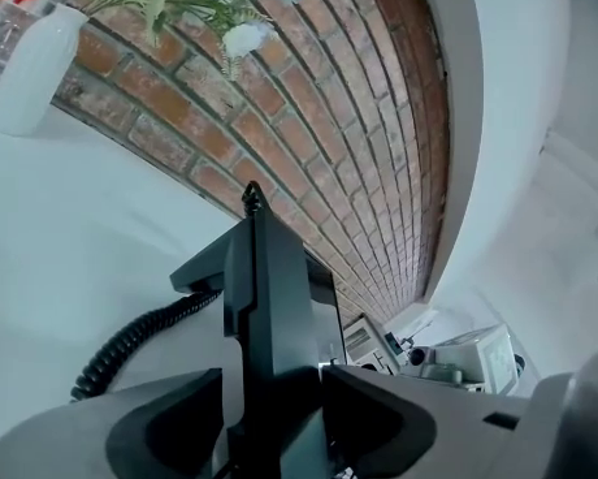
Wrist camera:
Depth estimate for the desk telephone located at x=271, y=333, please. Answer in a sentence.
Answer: The camera sees the desk telephone located at x=271, y=333 at a depth of 7.5 cm.
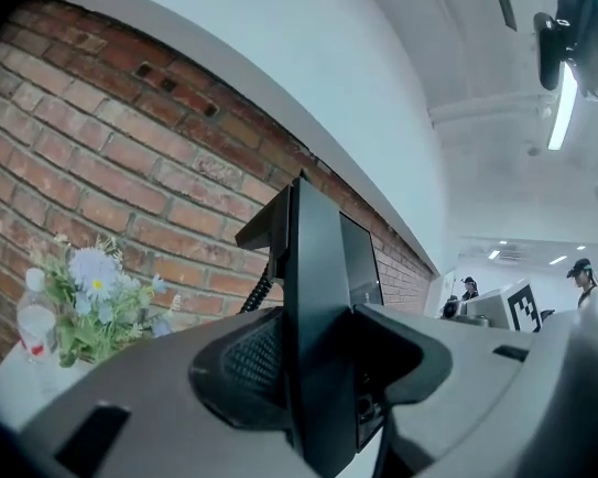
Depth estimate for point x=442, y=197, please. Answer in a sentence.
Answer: The camera sees point x=442, y=197 at a depth of 141.5 cm.
